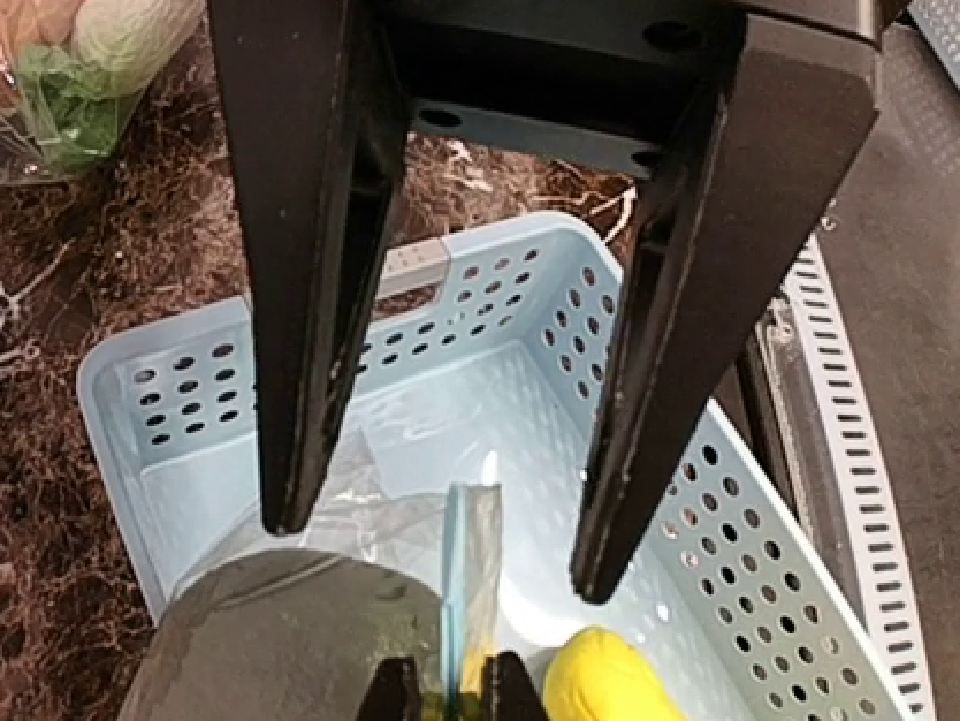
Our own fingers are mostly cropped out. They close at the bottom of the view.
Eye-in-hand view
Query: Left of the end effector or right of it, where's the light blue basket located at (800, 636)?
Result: Right
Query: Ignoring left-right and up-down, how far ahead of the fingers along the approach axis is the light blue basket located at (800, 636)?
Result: Approx. 11.6 cm
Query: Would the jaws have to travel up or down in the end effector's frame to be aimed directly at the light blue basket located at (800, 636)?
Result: Down
